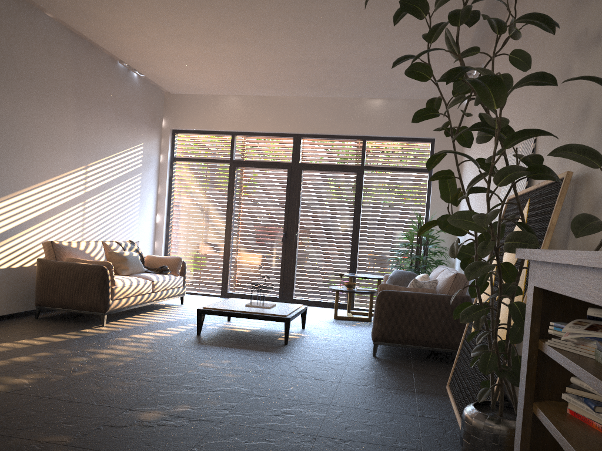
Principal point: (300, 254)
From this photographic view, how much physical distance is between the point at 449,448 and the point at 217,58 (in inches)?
223

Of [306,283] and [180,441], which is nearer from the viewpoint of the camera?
[180,441]

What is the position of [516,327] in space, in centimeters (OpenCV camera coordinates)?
(93, 32, 226)

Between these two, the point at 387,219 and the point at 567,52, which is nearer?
the point at 567,52

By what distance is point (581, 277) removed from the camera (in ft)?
4.62

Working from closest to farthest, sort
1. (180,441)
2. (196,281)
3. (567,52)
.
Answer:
(180,441) → (567,52) → (196,281)

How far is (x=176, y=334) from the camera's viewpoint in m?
5.68

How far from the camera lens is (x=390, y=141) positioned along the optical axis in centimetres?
865

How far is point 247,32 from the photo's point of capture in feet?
19.2

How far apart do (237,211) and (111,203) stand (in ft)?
7.25

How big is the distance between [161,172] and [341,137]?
127 inches

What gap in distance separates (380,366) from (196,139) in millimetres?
5982

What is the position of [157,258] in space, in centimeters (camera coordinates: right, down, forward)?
(-215, 6, 783)

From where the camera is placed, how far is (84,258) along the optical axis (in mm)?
6371

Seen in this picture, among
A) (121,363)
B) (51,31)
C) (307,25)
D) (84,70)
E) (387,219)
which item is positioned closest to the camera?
(121,363)

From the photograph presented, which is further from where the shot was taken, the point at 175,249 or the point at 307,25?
the point at 175,249

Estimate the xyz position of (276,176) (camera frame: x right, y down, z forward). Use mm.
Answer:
(-433, -1346, 9015)

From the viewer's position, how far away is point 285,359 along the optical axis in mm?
4899

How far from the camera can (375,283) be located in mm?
8732

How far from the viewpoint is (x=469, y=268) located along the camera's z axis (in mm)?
2171

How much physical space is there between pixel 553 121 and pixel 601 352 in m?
2.23

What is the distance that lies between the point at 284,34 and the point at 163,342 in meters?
3.63

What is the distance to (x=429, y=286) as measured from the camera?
18.1ft
